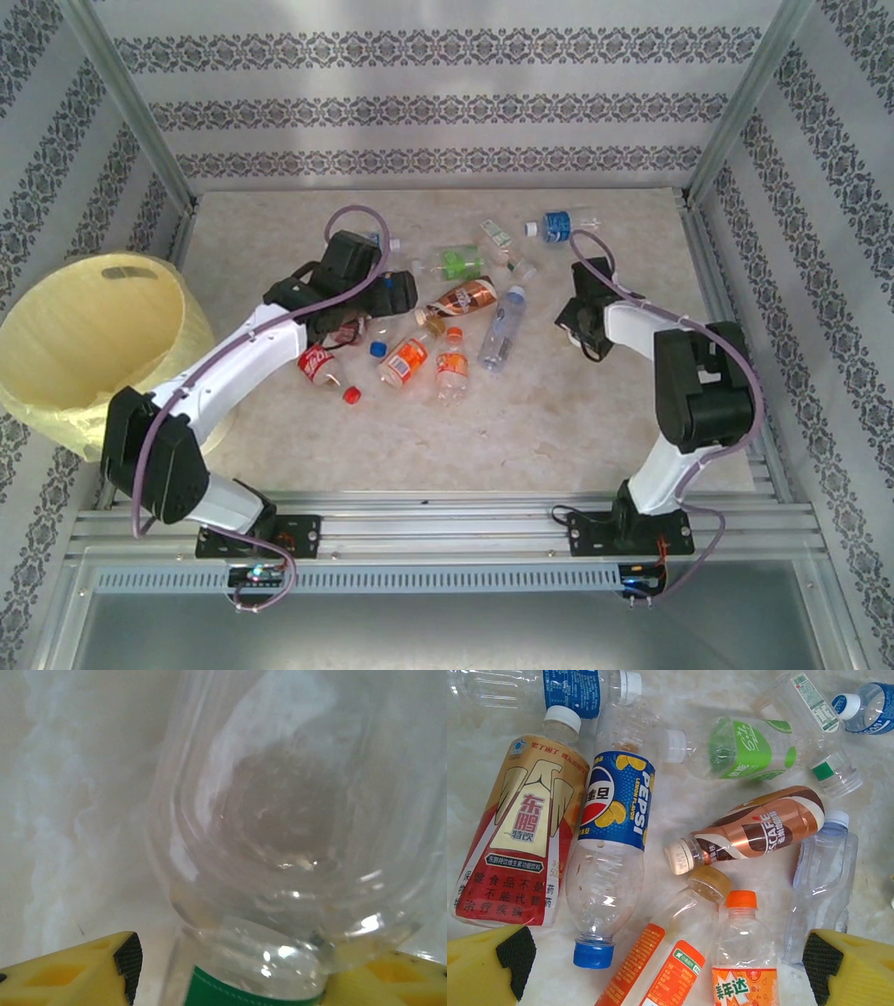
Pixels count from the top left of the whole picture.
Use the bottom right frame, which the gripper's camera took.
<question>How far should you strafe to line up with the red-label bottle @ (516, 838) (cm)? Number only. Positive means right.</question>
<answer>-10.3</answer>
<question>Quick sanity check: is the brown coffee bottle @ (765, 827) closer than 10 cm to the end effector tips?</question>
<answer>no</answer>
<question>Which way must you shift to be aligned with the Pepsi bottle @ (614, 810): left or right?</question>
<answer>left</answer>
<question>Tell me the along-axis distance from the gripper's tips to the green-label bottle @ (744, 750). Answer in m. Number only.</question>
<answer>0.212</answer>
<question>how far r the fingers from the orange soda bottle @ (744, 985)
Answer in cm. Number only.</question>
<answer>17.4</answer>
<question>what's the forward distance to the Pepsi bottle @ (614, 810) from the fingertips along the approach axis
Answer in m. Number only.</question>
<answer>0.135</answer>
